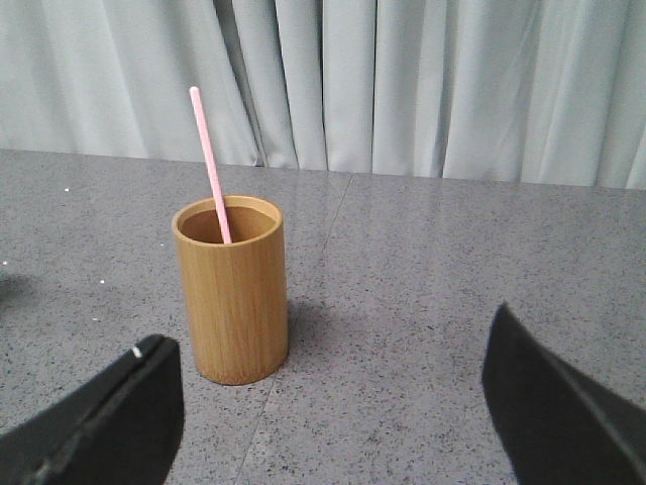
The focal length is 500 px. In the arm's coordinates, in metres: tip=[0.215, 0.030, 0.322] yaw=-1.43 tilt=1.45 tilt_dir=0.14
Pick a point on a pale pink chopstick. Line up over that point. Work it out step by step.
Pale pink chopstick: pixel (194, 91)
Where the gripper would land: below the image
Error right in the image ≈ -0.103 m
Error up in the image ≈ 0.307 m
Image right, in the arm's axes = (cos(yaw), sin(yaw)) = (cos(-1.43), sin(-1.43)) = (0.140, -0.990)
Image up, in the arm's axes = (-sin(yaw), cos(yaw)) = (0.990, 0.140)
Move = error right × image right + error up × image up = -0.103 × (0.140, -0.990) + 0.307 × (0.990, 0.140) = (0.290, 0.145) m
Goal = tip + move = (0.215, 0.030) + (0.290, 0.145) = (0.505, 0.175) m
Length of the move = √(0.290² + 0.145²) = 0.324 m
Lined up before moving (within 0.02 m)? 0.324 ≥ 0.02, so no
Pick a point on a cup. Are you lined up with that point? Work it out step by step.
Cup: pixel (234, 282)
Where the gripper would land: below the image
Error right in the image ≈ -0.070 m
Error up in the image ≈ 0.205 m
Image right, in the arm's axes = (cos(yaw), sin(yaw)) = (cos(-1.43), sin(-1.43)) = (0.140, -0.990)
Image up, in the arm's axes = (-sin(yaw), cos(yaw)) = (0.990, 0.140)
Move = error right × image right + error up × image up = -0.070 × (0.140, -0.990) + 0.205 × (0.990, 0.140) = (0.193, 0.098) m
Goal = tip + move = (0.215, 0.030) + (0.193, 0.098) = (0.408, 0.128) m
Length of the move = √(0.193² + 0.098²) = 0.216 m
Lined up (within 0.02 m)? 0.216 ≥ 0.02, so no
